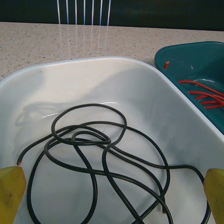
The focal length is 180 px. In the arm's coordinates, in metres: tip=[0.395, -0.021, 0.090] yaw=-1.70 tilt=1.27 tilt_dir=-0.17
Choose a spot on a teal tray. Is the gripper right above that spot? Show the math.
Teal tray: pixel (204, 60)
Going straight down, the gripper lands at: (101, 220)
Gap right in the picture ≈ 0.145 m
Gap up in the picture ≈ 0.211 m
Picture right, in the arm's axes = (cos(yaw), sin(yaw)) = (cos(-1.70), sin(-1.70)) = (-0.129, -0.992)
Picture up, in the arm's axes = (-sin(yaw), cos(yaw)) = (0.992, -0.129)
Move = gap right × picture right + gap up × picture up = 0.145 × (-0.129, -0.992) + 0.211 × (0.992, -0.129) = (0.191, -0.171) m
New position = tip + move = (0.395, -0.021) + (0.191, -0.171) = (0.586, -0.192) m
Distance to move = √(0.191² + (-0.171)²) = 0.256 m
Lined up (within 0.02 m)? 0.256 ≥ 0.02, so no
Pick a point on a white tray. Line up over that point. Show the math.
White tray: pixel (17, 93)
Going straight down, the gripper lands at: (101, 220)
Gap right in the picture ≈ -0.086 m
Gap up in the picture ≈ 0.088 m
Picture right, in the arm's axes = (cos(yaw), sin(yaw)) = (cos(-1.70), sin(-1.70)) = (-0.129, -0.992)
Picture up, in the arm's axes = (-sin(yaw), cos(yaw)) = (0.992, -0.129)
Move = gap right × picture right + gap up × picture up = -0.086 × (-0.129, -0.992) + 0.088 × (0.992, -0.129) = (0.098, 0.074) m
New position = tip + move = (0.395, -0.021) + (0.098, 0.074) = (0.493, 0.053) m
Distance to move = √(0.098² + 0.074²) = 0.123 m
Lined up already (within 0.02 m)? 0.123 ≥ 0.02, so no
